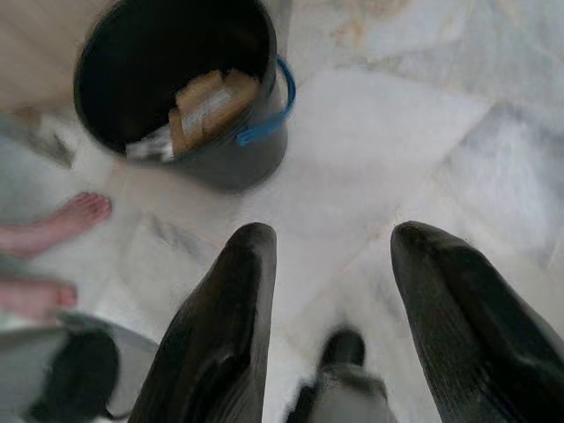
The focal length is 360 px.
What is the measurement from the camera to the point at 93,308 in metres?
0.734

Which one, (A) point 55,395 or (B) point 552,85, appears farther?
(B) point 552,85

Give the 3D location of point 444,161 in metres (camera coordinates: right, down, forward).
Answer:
(0.305, -0.085, 0.651)

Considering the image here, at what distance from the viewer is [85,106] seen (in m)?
0.500

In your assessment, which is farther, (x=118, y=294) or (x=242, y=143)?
(x=118, y=294)

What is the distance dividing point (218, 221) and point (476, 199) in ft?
1.568

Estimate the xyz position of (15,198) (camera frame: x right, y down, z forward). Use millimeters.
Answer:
(-628, -23, 856)

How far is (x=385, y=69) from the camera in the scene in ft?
2.311

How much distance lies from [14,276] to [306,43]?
804 mm

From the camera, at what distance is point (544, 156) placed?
2.048 feet

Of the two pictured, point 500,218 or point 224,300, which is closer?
point 224,300

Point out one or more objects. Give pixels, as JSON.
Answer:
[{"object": "black rubbish bin", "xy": [189, 159]}]

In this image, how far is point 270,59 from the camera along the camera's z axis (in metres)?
0.435

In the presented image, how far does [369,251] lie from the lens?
641mm

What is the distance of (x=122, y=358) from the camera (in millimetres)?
351

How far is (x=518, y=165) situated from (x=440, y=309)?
0.691 m

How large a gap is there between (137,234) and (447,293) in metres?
0.752

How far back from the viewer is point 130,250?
29.09 inches
